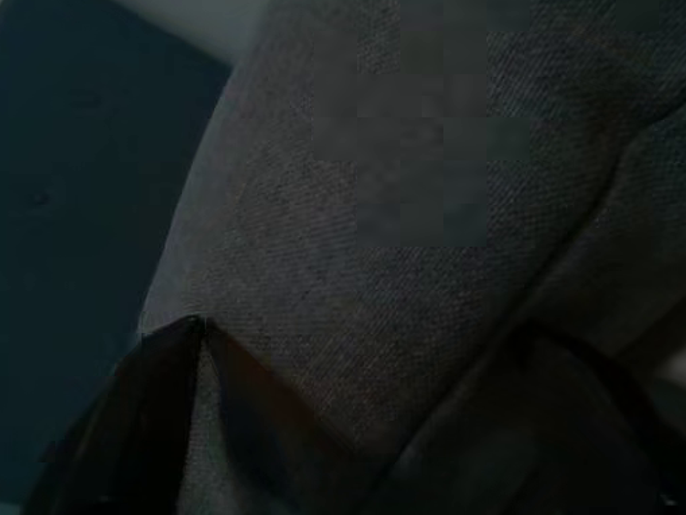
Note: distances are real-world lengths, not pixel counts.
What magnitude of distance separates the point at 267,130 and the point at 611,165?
6.2 cm

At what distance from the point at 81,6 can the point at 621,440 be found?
40.14 inches

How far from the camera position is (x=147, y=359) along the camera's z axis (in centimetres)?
8.9

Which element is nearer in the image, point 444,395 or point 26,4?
point 444,395

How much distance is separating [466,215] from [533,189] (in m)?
0.011

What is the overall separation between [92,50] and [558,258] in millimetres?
968

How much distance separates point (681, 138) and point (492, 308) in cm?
3.9

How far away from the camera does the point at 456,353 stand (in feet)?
0.311

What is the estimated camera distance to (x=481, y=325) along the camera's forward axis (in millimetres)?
93

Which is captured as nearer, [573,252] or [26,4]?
[573,252]

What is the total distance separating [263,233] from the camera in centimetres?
10.6

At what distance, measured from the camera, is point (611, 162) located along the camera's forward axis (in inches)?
3.43

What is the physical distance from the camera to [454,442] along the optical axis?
0.338 ft

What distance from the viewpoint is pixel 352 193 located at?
98mm

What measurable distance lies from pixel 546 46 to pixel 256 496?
9.6 cm

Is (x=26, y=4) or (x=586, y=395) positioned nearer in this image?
(x=586, y=395)

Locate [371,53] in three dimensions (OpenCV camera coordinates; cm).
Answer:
(0.5, -3.7, 10.0)

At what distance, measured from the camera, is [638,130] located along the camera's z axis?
3.41 inches

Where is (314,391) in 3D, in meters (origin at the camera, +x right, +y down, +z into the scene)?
(-0.005, 0.025, 0.100)

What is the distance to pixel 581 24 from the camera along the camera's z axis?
0.084 m

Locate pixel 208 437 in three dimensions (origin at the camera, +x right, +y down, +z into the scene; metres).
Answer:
(-0.027, 0.036, 0.107)
